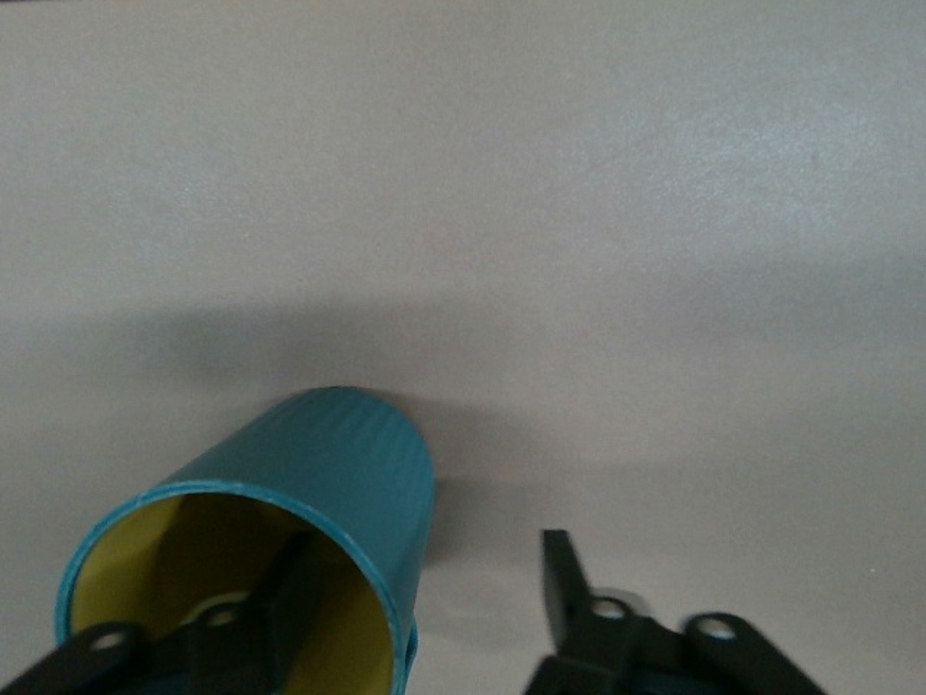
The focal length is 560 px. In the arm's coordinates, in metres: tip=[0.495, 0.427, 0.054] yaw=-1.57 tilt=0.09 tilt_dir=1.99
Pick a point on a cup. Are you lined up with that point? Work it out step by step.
Cup: at (340, 471)
Spot straight below the gripper: (429, 553)
Offset right in the picture ~ -0.021 m
Offset up in the picture ~ 0.030 m
Picture right, in the arm's axes = (cos(yaw), sin(yaw)) = (cos(-1.57), sin(-1.57)) = (0.001, -1.000)
Picture up, in the arm's axes = (-sin(yaw), cos(yaw)) = (1.000, 0.001)
Move = offset right * picture right + offset up * picture up = -0.021 * (0.001, -1.000) + 0.030 * (1.000, 0.001) = (0.030, 0.021) m
Goal = tip + move = (0.495, 0.427) + (0.030, 0.021) = (0.525, 0.448) m
Distance to move = sqrt(0.030**2 + 0.021**2) = 0.037 m
Lined up (within 0.02 m)? 0.037 >= 0.02, so no
